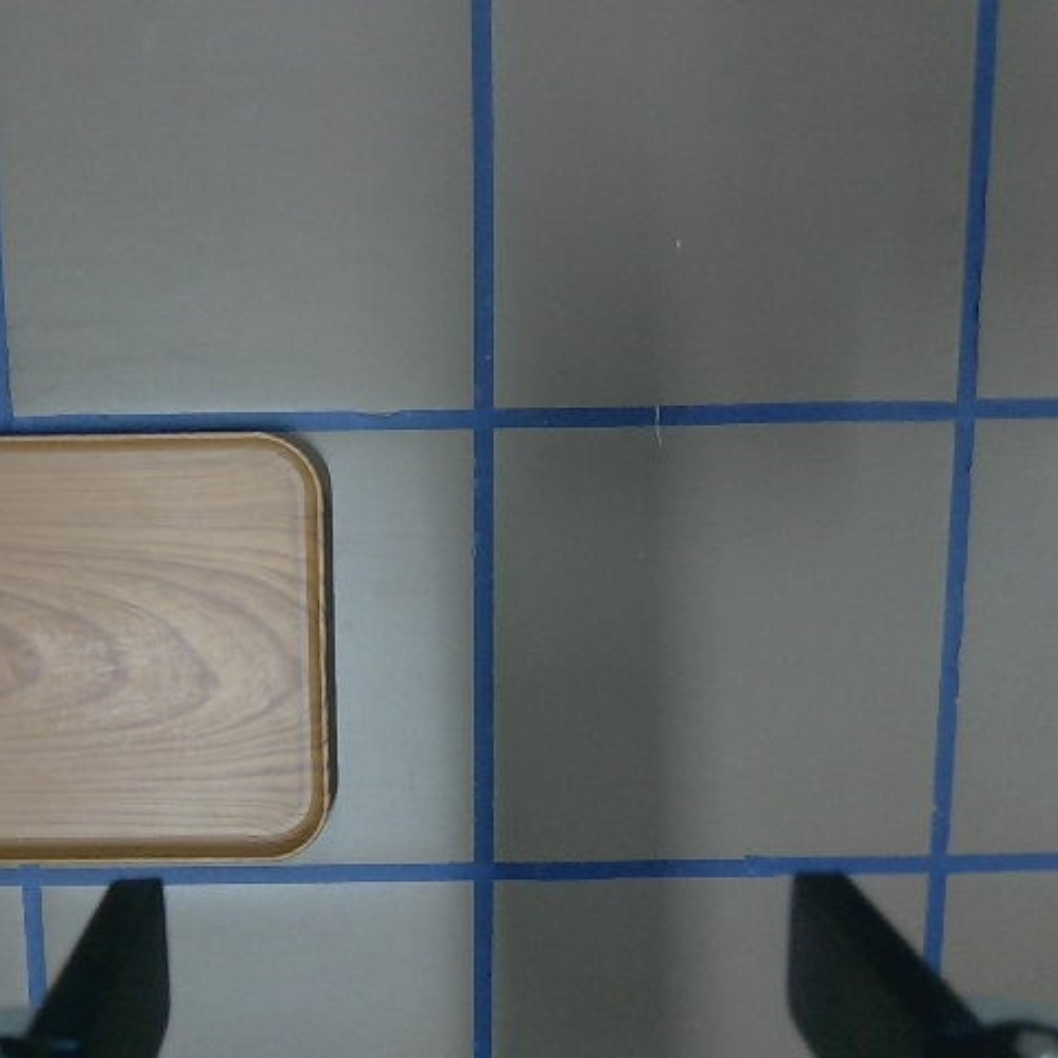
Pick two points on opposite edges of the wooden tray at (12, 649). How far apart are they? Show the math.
Real span ≈ 22.3 cm
Opposite edges: (19, 439), (25, 860)
Apparent span = √((25 − 19)² + (860 − 439)²) = 421 px
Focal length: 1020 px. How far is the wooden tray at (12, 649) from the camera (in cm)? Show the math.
Depth = focal length × real span / apparent span = 1020 × 22.3 / 421 = 54.0 cm
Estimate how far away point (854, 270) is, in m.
0.502
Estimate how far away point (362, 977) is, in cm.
55.1
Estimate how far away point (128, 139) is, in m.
0.497
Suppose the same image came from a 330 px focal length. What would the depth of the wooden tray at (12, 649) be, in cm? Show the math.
Depth = focal length × real span / apparent span = 330 × 22.3 / 421 = 17.5 cm
